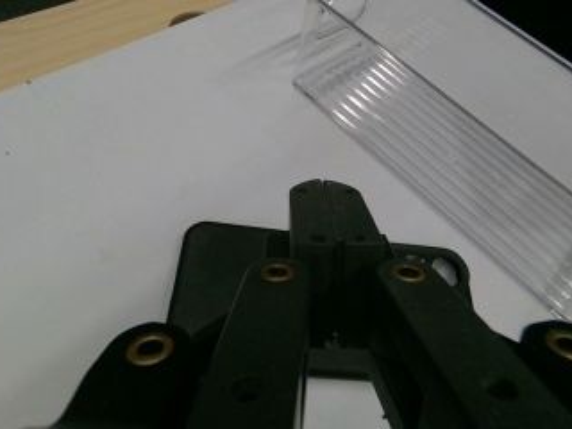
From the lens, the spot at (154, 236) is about 222 mm away.
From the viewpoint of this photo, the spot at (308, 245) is 63 mm away.
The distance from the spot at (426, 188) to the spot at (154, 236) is 179 mm.
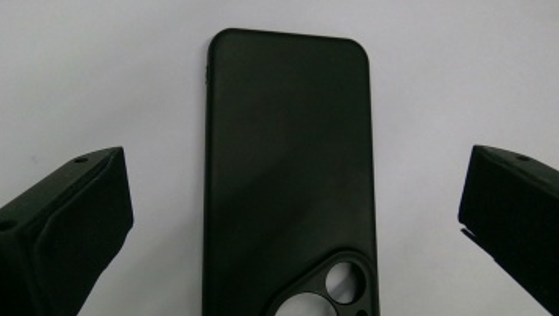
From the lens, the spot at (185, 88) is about 157 mm away.
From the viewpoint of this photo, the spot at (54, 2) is 149 mm away.
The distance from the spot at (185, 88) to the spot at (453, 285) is 164 mm.
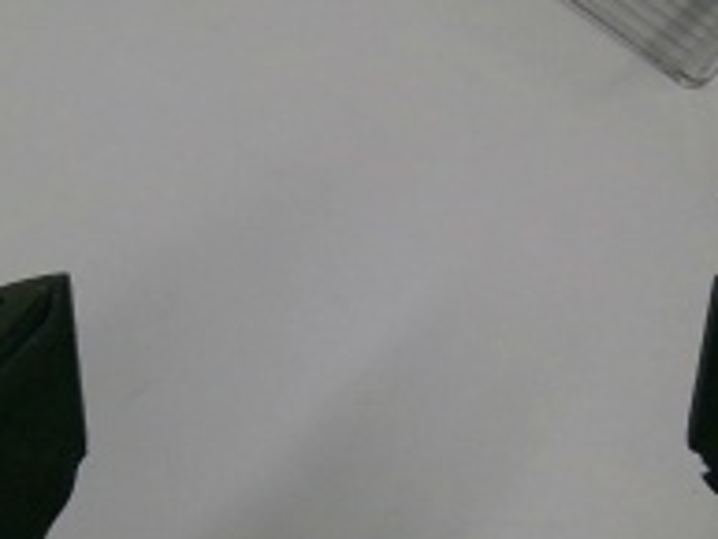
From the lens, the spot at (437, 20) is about 291 mm away.
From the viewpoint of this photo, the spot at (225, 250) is 218 mm away.
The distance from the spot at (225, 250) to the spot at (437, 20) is 127 mm.
